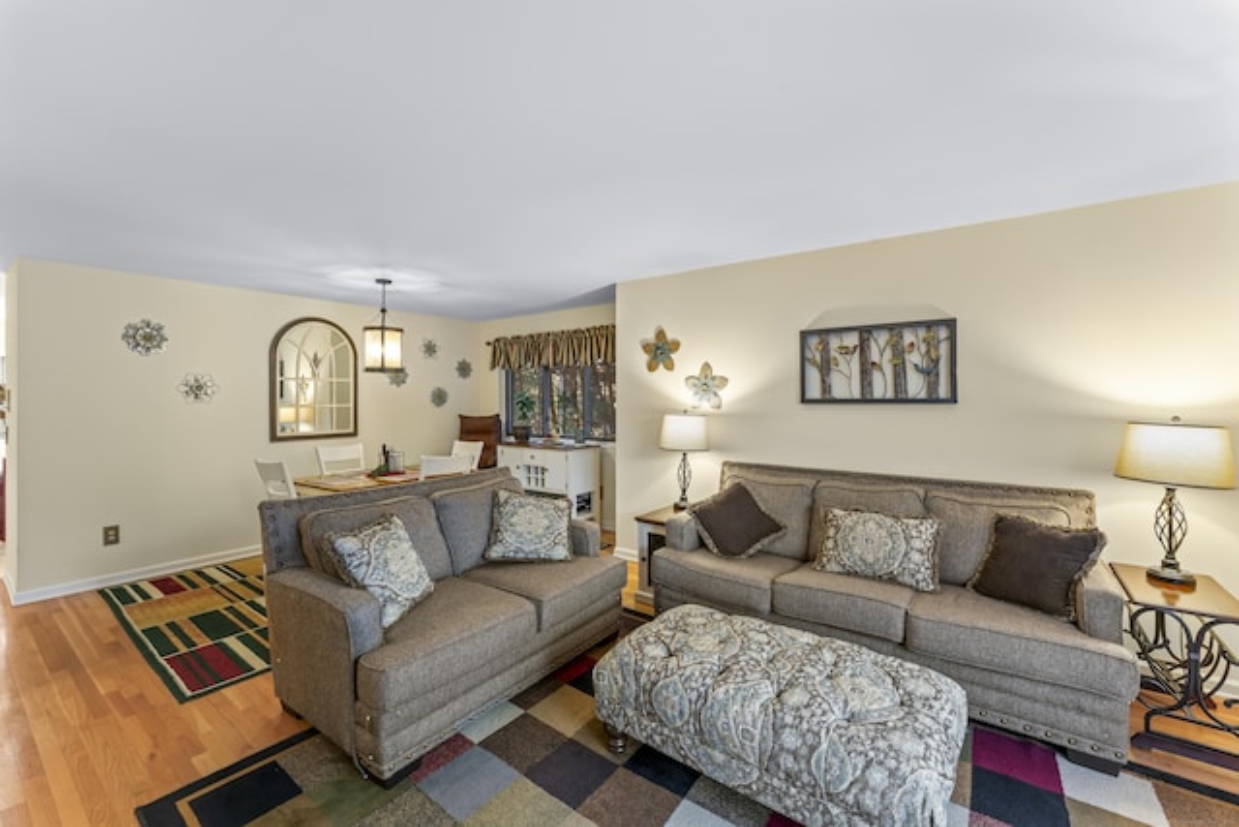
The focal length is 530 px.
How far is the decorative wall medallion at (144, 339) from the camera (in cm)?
404.3
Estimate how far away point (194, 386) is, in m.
4.316
